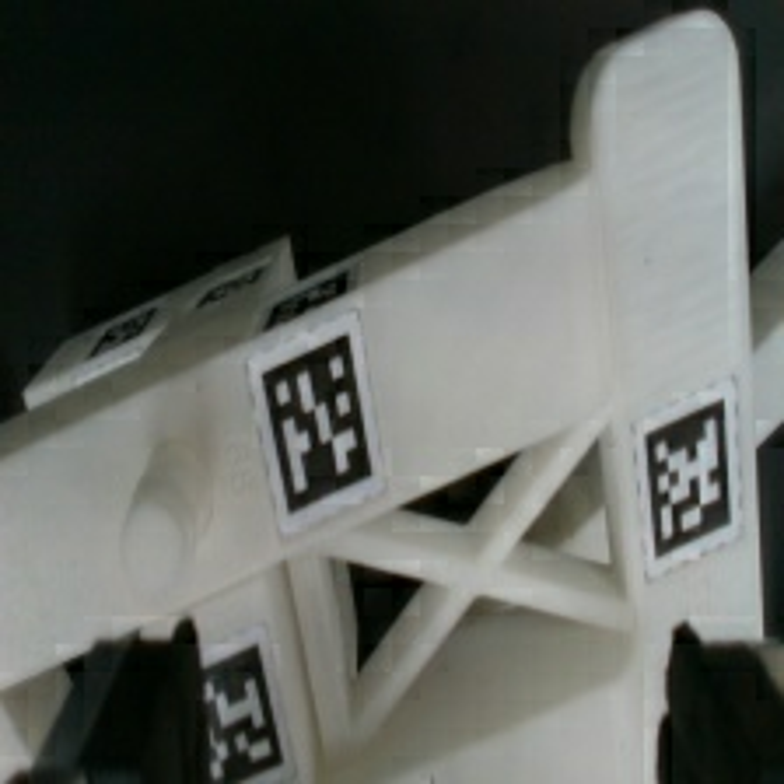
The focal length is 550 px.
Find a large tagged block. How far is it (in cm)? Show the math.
Position in the image: (568, 344)
Edges: (50, 399), (750, 399)
Size in the image = 750 - 50 = 700 px
True size ~ 16.9 cm
Depth = focal length * true size / size in the image = 550 * 16.9 / 700 = 13.3 cm
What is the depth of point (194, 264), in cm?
21.5
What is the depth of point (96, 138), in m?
0.206
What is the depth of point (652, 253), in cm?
12.8
